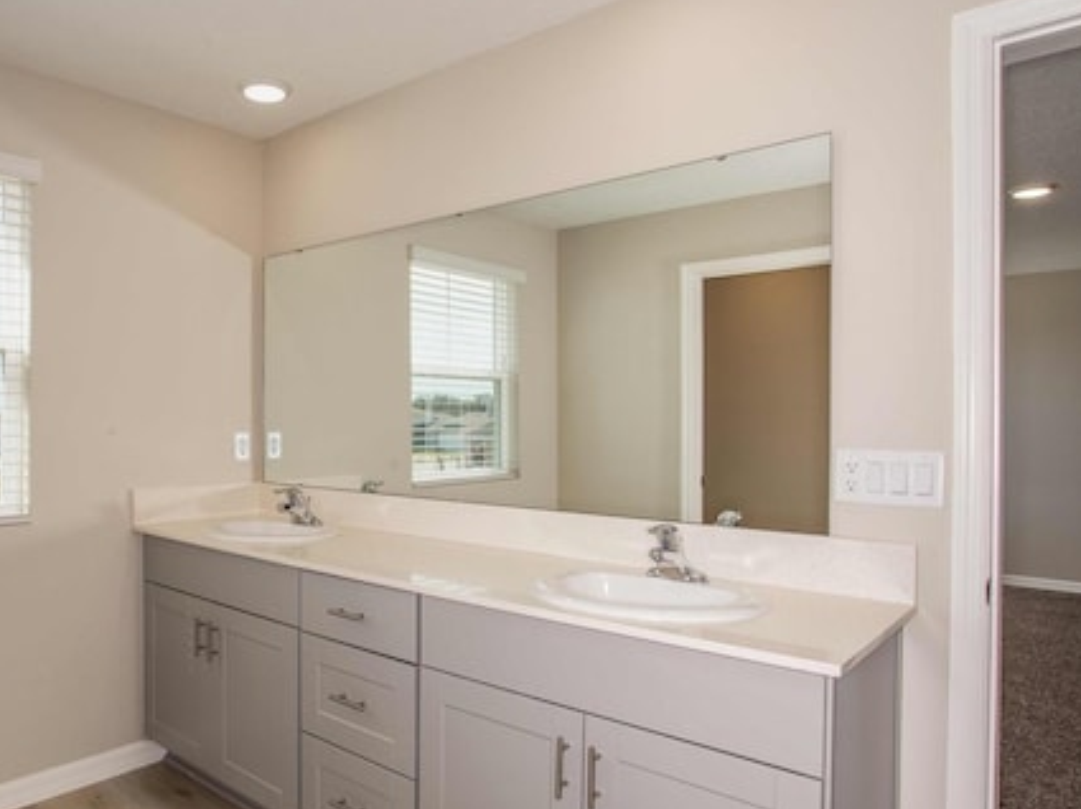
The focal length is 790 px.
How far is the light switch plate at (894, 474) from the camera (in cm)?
167.7
